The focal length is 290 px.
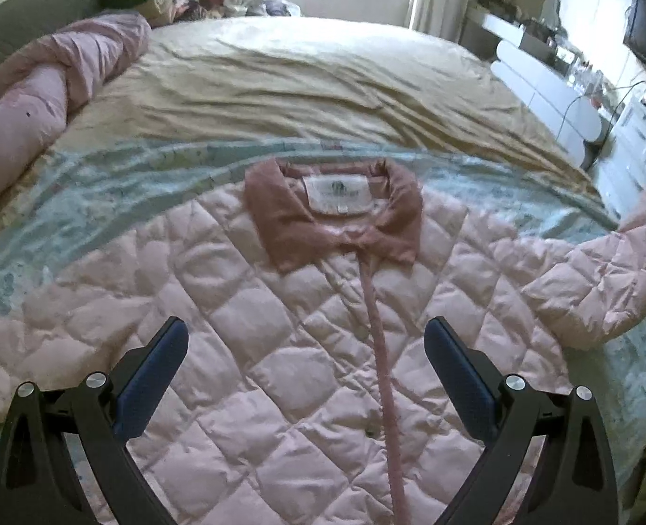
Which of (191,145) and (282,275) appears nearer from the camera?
(282,275)

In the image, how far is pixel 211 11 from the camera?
1291 millimetres

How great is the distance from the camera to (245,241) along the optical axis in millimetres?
327

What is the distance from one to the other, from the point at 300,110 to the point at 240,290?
0.423 m

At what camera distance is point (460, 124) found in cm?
56.7

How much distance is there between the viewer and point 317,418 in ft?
0.774

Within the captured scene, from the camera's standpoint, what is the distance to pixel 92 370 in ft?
0.694

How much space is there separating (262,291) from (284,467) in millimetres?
181

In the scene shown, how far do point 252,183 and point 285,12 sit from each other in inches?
85.65

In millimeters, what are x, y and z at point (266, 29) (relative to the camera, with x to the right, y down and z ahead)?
(-226, -989, 919)

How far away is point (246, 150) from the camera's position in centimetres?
43.9

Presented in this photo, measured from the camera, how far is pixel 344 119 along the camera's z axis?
20.92 inches

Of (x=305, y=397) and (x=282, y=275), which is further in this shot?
(x=282, y=275)

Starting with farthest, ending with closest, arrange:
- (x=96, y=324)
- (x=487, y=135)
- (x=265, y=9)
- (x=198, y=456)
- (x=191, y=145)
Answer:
1. (x=265, y=9)
2. (x=487, y=135)
3. (x=191, y=145)
4. (x=96, y=324)
5. (x=198, y=456)

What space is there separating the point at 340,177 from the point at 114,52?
90.3 centimetres

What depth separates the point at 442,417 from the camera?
239 millimetres

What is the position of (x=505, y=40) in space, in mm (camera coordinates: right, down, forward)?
(1388, -1565, 1308)
